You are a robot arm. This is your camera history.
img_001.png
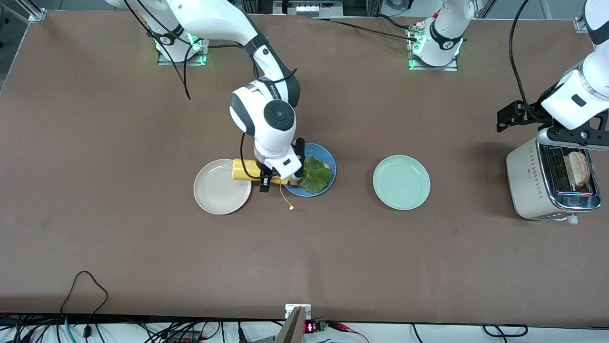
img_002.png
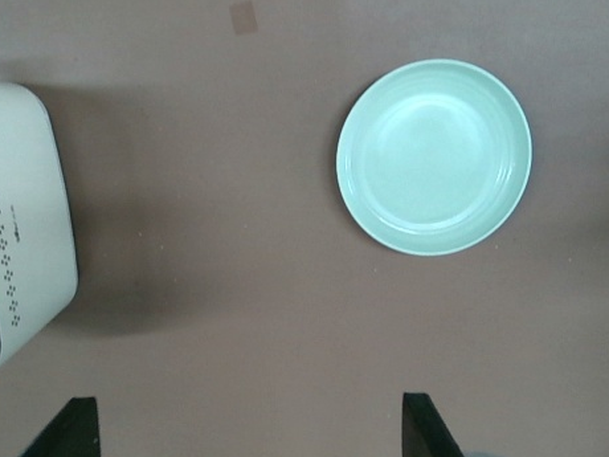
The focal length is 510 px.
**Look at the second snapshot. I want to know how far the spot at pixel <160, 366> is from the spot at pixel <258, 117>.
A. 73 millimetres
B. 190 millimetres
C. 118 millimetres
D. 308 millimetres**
D.

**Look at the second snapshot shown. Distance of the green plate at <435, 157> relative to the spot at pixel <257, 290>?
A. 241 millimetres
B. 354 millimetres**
A.

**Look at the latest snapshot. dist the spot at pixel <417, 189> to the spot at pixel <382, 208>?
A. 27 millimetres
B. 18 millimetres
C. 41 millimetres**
C.

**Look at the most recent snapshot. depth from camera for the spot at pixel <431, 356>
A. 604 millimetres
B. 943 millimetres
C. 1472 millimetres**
A.

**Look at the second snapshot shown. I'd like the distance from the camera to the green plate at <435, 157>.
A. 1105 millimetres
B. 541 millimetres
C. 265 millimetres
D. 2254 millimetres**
B.

